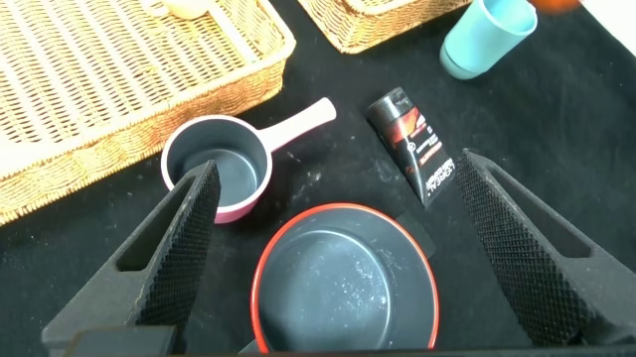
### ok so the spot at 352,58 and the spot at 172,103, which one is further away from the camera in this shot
The spot at 352,58

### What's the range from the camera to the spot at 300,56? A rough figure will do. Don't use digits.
Forty centimetres

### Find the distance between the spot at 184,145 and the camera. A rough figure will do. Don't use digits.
Twenty-eight centimetres

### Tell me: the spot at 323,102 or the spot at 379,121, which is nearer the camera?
The spot at 323,102

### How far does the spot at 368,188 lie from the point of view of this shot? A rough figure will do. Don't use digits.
Thirty-five centimetres

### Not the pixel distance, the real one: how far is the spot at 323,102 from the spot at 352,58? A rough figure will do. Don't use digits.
Fifteen centimetres

